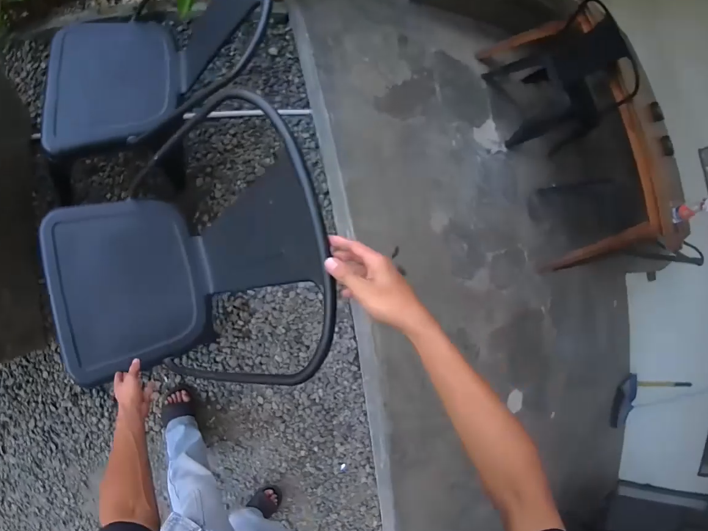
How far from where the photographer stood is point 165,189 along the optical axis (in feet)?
3.759

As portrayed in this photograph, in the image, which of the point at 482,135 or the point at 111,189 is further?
the point at 482,135

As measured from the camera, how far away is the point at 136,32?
74.2 centimetres

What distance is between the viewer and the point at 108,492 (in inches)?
12.39

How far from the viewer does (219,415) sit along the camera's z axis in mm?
1127

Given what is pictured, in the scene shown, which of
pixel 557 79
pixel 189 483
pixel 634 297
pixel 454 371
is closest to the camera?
pixel 454 371

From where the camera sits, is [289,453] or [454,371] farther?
[289,453]

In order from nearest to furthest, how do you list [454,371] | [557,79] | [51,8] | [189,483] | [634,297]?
[454,371], [189,483], [51,8], [557,79], [634,297]

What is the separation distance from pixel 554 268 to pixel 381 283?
1542 mm

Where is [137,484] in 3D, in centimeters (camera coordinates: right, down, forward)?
(-25.6, 27.9, 35.2)

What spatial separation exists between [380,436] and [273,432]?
1.257 feet

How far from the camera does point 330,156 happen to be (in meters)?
1.278

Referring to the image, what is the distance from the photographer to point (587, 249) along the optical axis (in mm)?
1505

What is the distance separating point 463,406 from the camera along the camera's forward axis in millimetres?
381

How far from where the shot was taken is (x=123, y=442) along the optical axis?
0.420 m

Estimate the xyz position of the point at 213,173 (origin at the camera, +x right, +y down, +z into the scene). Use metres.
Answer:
(-0.474, -0.318, 1.196)

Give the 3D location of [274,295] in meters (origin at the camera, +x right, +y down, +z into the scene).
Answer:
(-0.268, 0.102, 1.258)

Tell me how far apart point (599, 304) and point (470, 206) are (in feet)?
3.838

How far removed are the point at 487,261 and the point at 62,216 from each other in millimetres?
1461

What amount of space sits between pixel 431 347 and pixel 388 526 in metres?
1.307

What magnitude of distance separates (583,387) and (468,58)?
6.127 feet

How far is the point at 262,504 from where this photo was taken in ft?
3.563

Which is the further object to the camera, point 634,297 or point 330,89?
point 634,297
